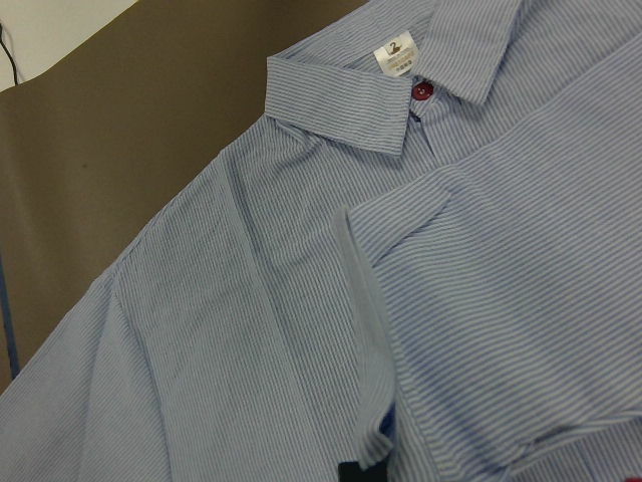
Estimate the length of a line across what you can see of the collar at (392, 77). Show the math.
Real span ≈ 15.6 cm
Opposite edges: (268, 77), (494, 77)
Span in the image = 494 − 268 = 226 px
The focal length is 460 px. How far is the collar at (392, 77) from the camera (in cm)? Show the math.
Depth = focal length × real span / span in the image = 460 × 15.6 / 226 = 31.8 cm
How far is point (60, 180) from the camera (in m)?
0.405
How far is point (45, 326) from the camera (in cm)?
38.4
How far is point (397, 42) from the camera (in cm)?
30.5
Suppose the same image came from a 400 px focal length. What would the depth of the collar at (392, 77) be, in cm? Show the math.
Depth = focal length × real span / span in the image = 400 × 15.6 / 226 = 27.6 cm
